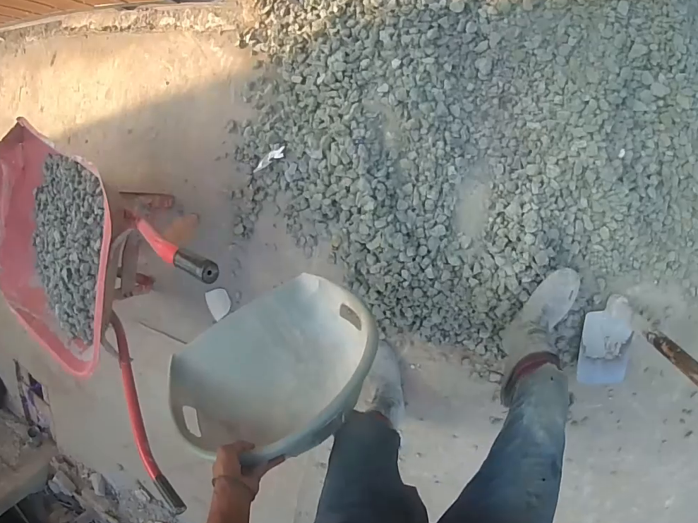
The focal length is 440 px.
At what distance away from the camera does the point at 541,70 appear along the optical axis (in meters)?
0.883

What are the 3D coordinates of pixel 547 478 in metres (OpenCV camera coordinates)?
(0.268, 0.307, 0.505)

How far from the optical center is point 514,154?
1.002 meters

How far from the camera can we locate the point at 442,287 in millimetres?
1112

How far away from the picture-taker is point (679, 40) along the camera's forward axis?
668 mm

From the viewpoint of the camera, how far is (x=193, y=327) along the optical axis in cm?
149.6

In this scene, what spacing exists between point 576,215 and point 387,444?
717 mm

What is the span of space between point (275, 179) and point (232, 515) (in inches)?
38.37

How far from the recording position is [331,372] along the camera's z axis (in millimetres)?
834

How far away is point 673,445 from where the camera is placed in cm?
106.3

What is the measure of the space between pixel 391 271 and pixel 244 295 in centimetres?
56.5

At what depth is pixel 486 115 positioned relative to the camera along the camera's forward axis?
38.86 inches

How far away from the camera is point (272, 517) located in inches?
63.42

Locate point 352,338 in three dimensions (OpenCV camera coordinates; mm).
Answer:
(6, 153, 850)

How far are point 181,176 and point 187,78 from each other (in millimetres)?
344

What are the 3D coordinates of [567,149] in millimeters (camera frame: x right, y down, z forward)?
(505, -270, 902)

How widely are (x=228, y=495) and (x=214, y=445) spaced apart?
0.213m

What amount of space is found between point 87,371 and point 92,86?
1.174 metres
